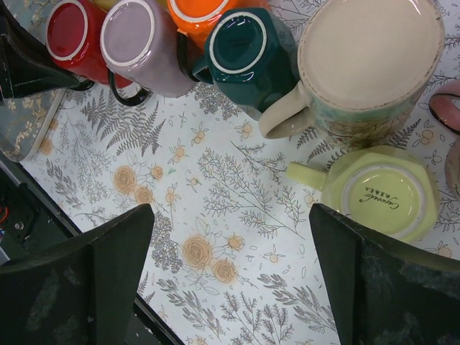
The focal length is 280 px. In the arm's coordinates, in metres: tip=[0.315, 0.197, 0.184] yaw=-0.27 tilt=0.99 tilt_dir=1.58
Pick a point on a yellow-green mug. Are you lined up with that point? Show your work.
Yellow-green mug: at (379, 186)
Going straight down, the gripper lands at: (291, 202)
Gap right in the image ≈ 0.077 m
Gap up in the image ≈ 0.014 m
Image right, in the arm's axes = (cos(yaw), sin(yaw)) = (cos(-0.27), sin(-0.27)) = (0.964, -0.267)
Image up, in the arm's axes = (-sin(yaw), cos(yaw)) = (0.267, 0.964)
Move = gap right * image right + gap up * image up = 0.077 * (0.964, -0.267) + 0.014 * (0.267, 0.964) = (0.078, -0.007) m
New position = tip + move = (0.315, 0.197) + (0.078, -0.007) = (0.393, 0.190) m
Distance to move = sqrt(0.078^2 + (-0.007)^2) = 0.078 m
Lined up (within 0.02 m)? 0.078 >= 0.02, so no
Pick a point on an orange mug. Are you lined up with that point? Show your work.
Orange mug: at (195, 17)
Going straight down, the gripper lands at: (291, 202)
Gap right in the image ≈ -0.065 m
Gap up in the image ≈ 0.172 m
Image right, in the arm's axes = (cos(yaw), sin(yaw)) = (cos(-0.27), sin(-0.27)) = (0.964, -0.267)
Image up, in the arm's axes = (-sin(yaw), cos(yaw)) = (0.267, 0.964)
Move = gap right * image right + gap up * image up = -0.065 * (0.964, -0.267) + 0.172 * (0.267, 0.964) = (-0.017, 0.183) m
New position = tip + move = (0.315, 0.197) + (-0.017, 0.183) = (0.298, 0.380) m
Distance to move = sqrt((-0.017)^2 + 0.183^2) = 0.184 m
Lined up (within 0.02 m)? 0.184 >= 0.02, so no
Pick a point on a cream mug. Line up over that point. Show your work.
Cream mug: at (369, 53)
Going straight down, the gripper lands at: (291, 202)
Gap right in the image ≈ 0.073 m
Gap up in the image ≈ 0.086 m
Image right, in the arm's axes = (cos(yaw), sin(yaw)) = (cos(-0.27), sin(-0.27)) = (0.964, -0.267)
Image up, in the arm's axes = (-sin(yaw), cos(yaw)) = (0.267, 0.964)
Move = gap right * image right + gap up * image up = 0.073 * (0.964, -0.267) + 0.086 * (0.267, 0.964) = (0.093, 0.063) m
New position = tip + move = (0.315, 0.197) + (0.093, 0.063) = (0.408, 0.260) m
Distance to move = sqrt(0.093^2 + 0.063^2) = 0.112 m
Lined up before moving (within 0.02 m)? 0.112 >= 0.02, so no
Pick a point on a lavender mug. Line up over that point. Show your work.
Lavender mug: at (138, 34)
Going straight down, the gripper lands at: (291, 202)
Gap right in the image ≈ -0.131 m
Gap up in the image ≈ 0.171 m
Image right, in the arm's axes = (cos(yaw), sin(yaw)) = (cos(-0.27), sin(-0.27)) = (0.964, -0.267)
Image up, in the arm's axes = (-sin(yaw), cos(yaw)) = (0.267, 0.964)
Move = gap right * image right + gap up * image up = -0.131 * (0.964, -0.267) + 0.171 * (0.267, 0.964) = (-0.081, 0.200) m
New position = tip + move = (0.315, 0.197) + (-0.081, 0.200) = (0.234, 0.397) m
Distance to move = sqrt((-0.081)^2 + 0.200^2) = 0.216 m
Lined up before moving (within 0.02 m)? 0.216 >= 0.02, so no
